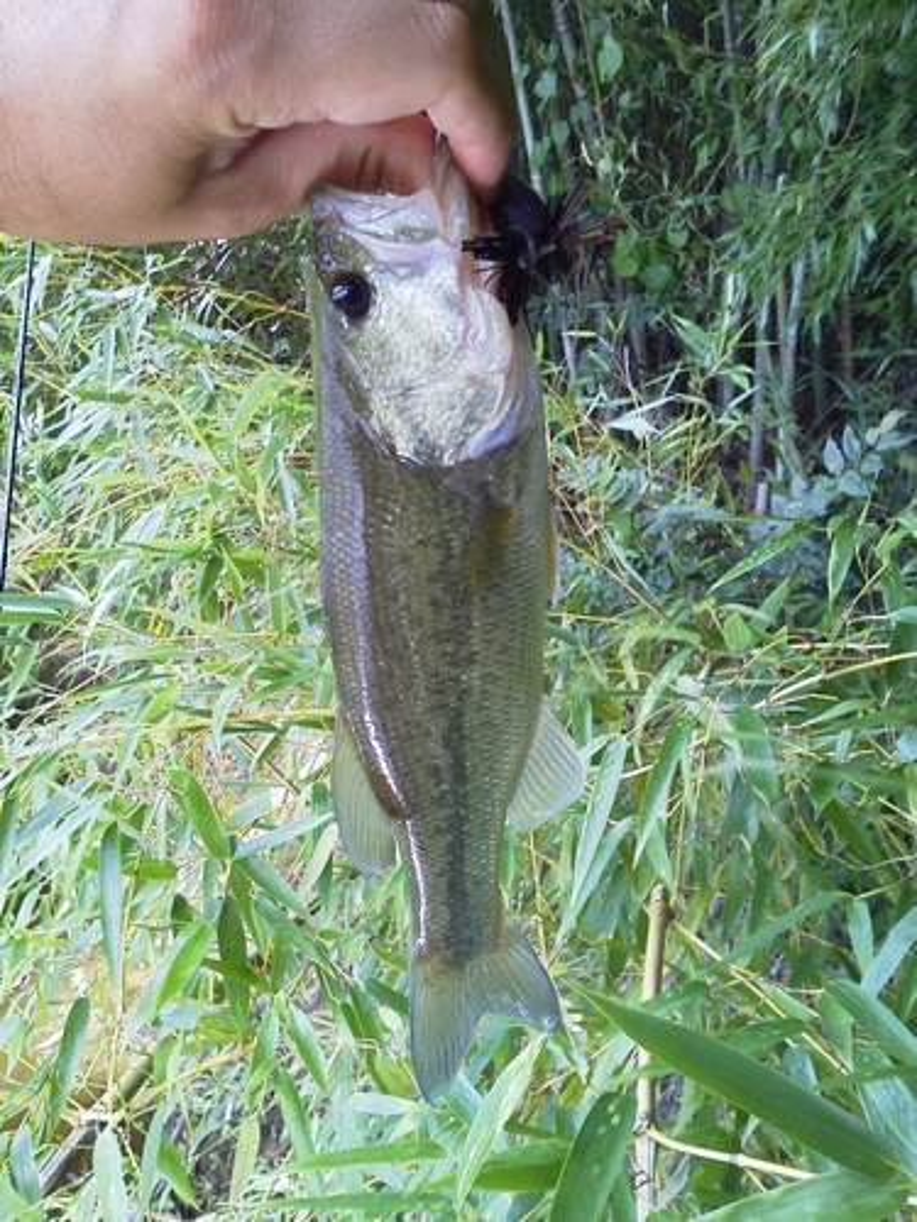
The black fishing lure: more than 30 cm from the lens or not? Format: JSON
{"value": true}
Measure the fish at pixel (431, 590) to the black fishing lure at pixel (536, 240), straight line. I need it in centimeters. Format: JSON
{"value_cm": 11.6}
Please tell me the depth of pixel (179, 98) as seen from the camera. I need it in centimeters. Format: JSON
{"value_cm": 47.1}
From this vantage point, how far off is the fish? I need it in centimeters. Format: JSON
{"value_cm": 51.2}
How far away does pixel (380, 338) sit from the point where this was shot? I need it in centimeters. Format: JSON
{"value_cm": 50.9}
